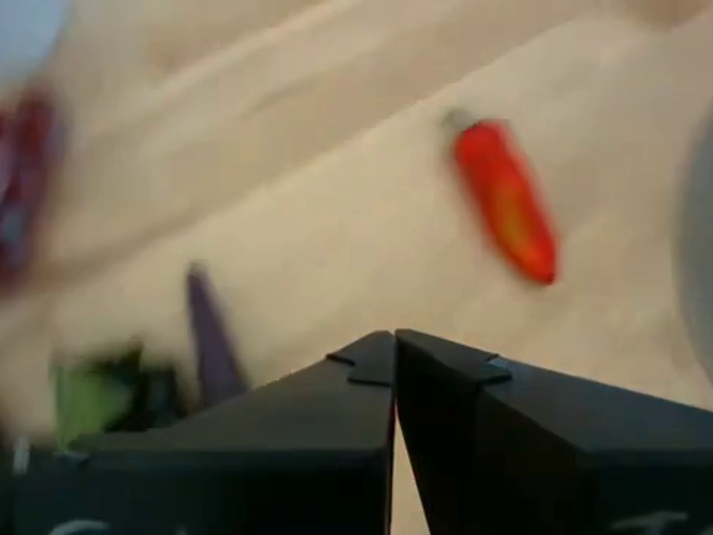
Can you tell me whether the surface at (703, 223) or the surface at (15, 251) is closer to the camera?
Pretty sure it's the surface at (15, 251).
Is the surface at (633, 195) or is the surface at (52, 314) the farther one from the camera?
The surface at (633, 195) is further away.
Which object, the surface at (701, 283) or the surface at (354, 391), has more distance to the camera?
Probably the surface at (701, 283).
What's the distance from my viewpoint to the surface at (312, 256)? A rough figure will do.
Somewhere near 31 cm.
Checking: how far is the surface at (703, 223) from the surface at (633, 195)? A rough figure will do.
Close to 7 cm.
